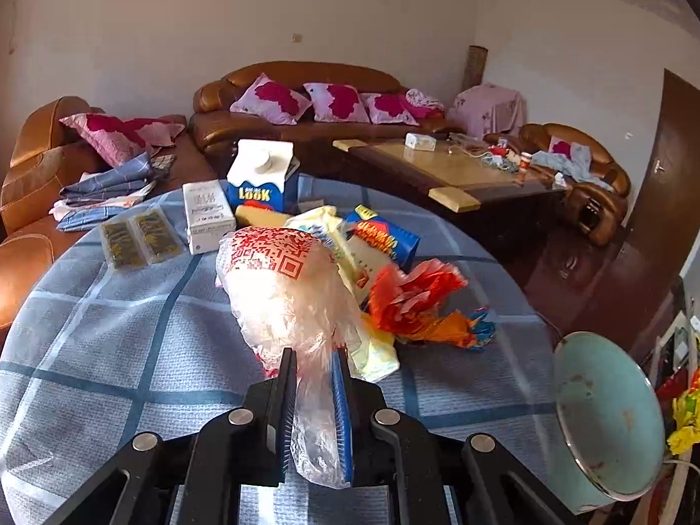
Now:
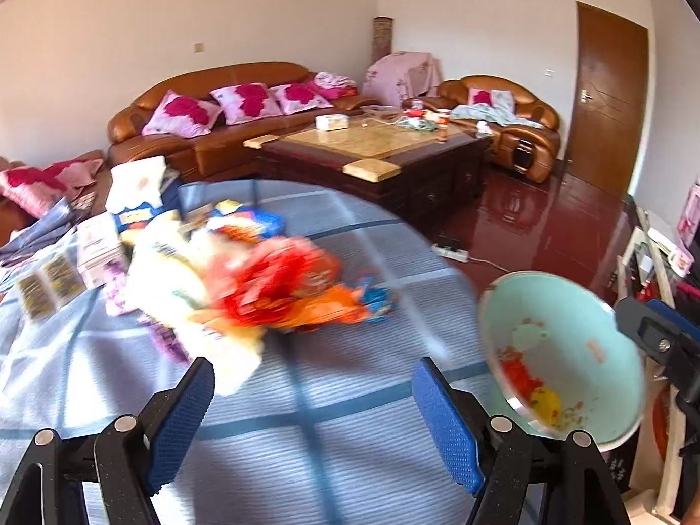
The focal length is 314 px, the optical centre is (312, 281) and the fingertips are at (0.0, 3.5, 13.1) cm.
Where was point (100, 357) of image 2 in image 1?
[203, 327]
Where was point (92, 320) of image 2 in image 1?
[193, 286]
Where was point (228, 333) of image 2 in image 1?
[373, 335]
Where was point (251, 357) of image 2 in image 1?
[390, 360]
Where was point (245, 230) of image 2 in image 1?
[383, 240]
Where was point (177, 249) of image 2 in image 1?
[336, 244]
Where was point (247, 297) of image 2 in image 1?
[405, 306]
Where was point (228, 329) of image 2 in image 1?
[372, 331]
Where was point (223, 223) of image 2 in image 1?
[361, 227]
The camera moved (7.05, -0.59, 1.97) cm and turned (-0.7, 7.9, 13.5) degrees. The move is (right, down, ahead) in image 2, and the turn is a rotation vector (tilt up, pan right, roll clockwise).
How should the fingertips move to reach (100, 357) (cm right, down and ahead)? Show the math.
Same point in image 1: (203, 327)
Lens distortion: too large to triangulate
Depth by eye ≈ 22.2 cm
Right of the camera ≈ -18.6 cm
Down from the camera ≈ 6.7 cm
Offset = (right, down, depth) − fingertips = (-18.6, 6.7, 22.2) − (0.0, 3.5, 13.1) = (-18.6, 3.2, 9.1) cm
Would the fingertips close on that exact spot? no
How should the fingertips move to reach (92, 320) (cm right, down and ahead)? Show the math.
Same point in image 1: (193, 286)
Lens distortion: too large to triangulate
Depth by eye ≈ 26.2 cm
Right of the camera ≈ -22.7 cm
Down from the camera ≈ 4.0 cm
Offset = (right, down, depth) − fingertips = (-22.7, 4.0, 26.2) − (0.0, 3.5, 13.1) = (-22.7, 0.5, 13.1) cm
Would the fingertips close on that exact spot? no
